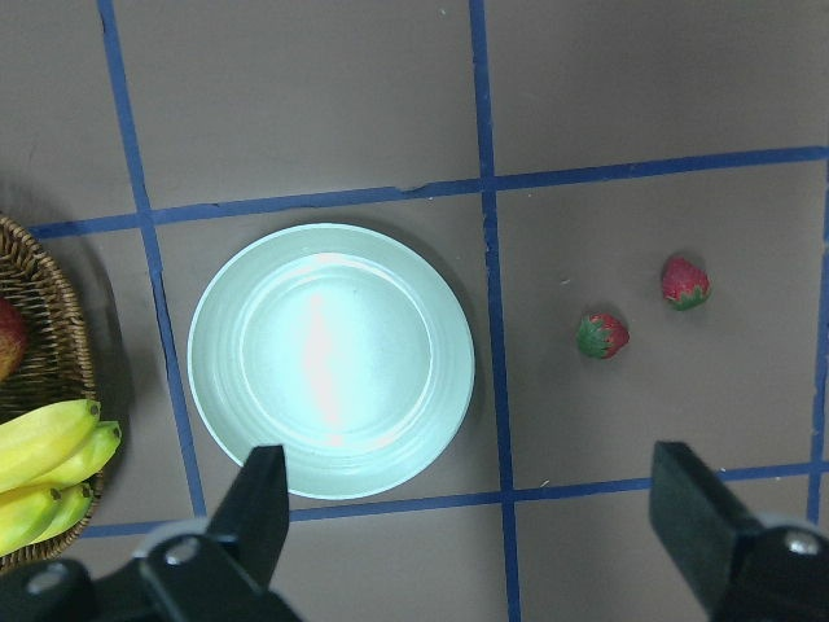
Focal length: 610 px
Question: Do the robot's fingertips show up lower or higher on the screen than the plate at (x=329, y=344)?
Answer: lower

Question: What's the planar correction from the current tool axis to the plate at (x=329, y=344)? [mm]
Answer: 86 mm to the left, 43 mm down

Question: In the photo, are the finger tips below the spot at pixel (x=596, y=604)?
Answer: no

